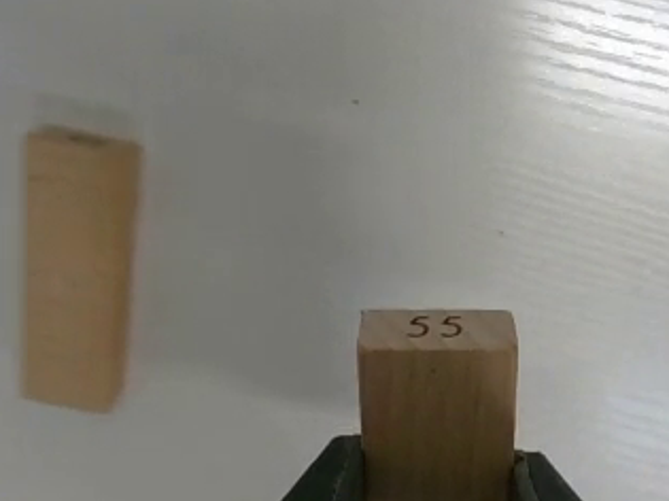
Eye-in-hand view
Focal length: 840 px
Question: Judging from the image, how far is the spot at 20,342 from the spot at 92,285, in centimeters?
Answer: 3.8cm.

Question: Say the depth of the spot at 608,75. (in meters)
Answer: 0.207m.

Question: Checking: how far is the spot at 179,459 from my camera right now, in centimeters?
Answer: 26.0cm.

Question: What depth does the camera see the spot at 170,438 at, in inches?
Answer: 10.2in.

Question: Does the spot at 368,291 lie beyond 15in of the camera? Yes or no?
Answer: No.

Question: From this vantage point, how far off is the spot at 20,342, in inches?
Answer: 10.0in.

